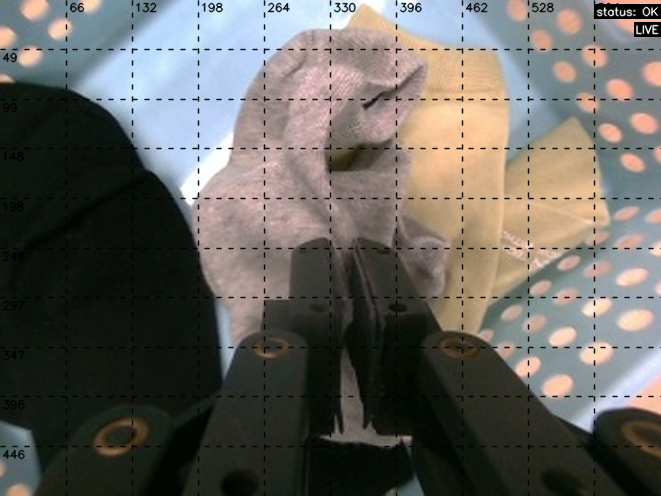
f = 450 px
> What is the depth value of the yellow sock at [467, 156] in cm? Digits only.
18.2
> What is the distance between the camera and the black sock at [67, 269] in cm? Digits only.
16.4
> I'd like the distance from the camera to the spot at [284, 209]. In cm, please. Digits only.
12.8
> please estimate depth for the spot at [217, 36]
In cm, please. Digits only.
18.1
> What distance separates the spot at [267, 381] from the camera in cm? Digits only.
6.4
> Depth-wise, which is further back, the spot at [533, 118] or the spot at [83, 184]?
spot at [533, 118]
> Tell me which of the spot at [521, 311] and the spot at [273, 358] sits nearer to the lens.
spot at [273, 358]
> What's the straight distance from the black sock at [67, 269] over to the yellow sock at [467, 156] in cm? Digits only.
16.2
